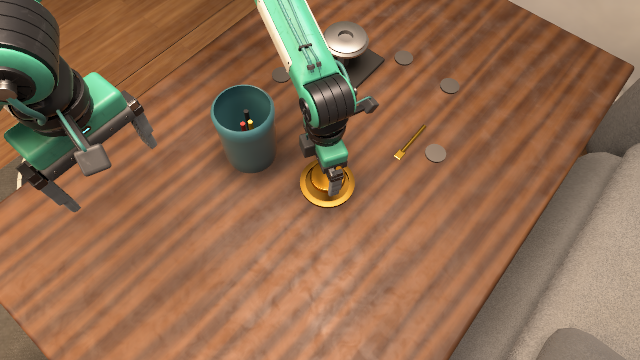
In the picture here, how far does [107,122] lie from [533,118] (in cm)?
94.7

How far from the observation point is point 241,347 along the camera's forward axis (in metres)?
0.785

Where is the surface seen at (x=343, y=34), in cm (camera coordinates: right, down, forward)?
(5.6, -34.4, 101.9)

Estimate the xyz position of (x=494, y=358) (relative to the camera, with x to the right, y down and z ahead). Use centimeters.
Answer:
(49.3, 50.4, 121.7)

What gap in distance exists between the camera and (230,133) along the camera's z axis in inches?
31.73

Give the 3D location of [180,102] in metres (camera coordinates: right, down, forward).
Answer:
(-0.335, -0.186, 1.035)

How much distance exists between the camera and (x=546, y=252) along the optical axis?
54.17 inches

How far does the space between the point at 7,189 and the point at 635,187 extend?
7.453ft

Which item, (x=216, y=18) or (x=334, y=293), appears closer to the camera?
(x=334, y=293)

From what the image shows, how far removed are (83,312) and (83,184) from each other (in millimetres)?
276

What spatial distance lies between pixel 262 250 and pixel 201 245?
124mm

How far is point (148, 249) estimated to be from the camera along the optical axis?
0.865 metres

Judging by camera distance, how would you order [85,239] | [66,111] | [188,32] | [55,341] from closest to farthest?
[66,111] → [55,341] → [85,239] → [188,32]

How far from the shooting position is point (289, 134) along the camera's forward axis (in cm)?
100.1

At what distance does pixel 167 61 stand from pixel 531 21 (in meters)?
1.621

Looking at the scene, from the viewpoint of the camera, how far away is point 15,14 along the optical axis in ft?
1.114

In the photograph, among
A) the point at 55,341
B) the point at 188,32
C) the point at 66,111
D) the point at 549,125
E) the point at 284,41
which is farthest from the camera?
the point at 188,32

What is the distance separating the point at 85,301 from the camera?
2.675ft

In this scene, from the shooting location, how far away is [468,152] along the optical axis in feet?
3.254

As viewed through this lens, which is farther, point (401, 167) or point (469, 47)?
point (469, 47)

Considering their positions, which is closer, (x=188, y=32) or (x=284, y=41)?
(x=284, y=41)

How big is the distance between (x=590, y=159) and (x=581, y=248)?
1.648ft

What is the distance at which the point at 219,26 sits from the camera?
7.293 feet
